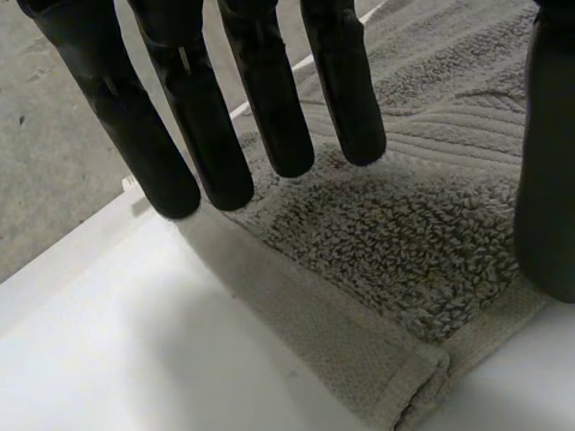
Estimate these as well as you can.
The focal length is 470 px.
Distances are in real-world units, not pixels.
Between the point at (64, 216) and the point at (18, 162), the distance is 0.06 metres.
Checking the point at (155, 397) against the point at (299, 15), the one with less depth is the point at (155, 397).
Given the point at (6, 383) and the point at (216, 52), the farther one from the lens is the point at (216, 52).
Looking through the camera, the point at (64, 216) is about 0.44 metres away.
